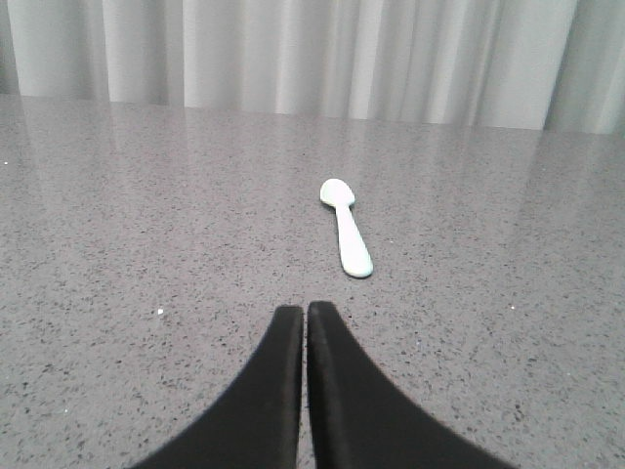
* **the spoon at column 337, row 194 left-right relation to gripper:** right
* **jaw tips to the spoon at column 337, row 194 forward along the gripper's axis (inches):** 13.0
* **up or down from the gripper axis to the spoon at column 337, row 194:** down
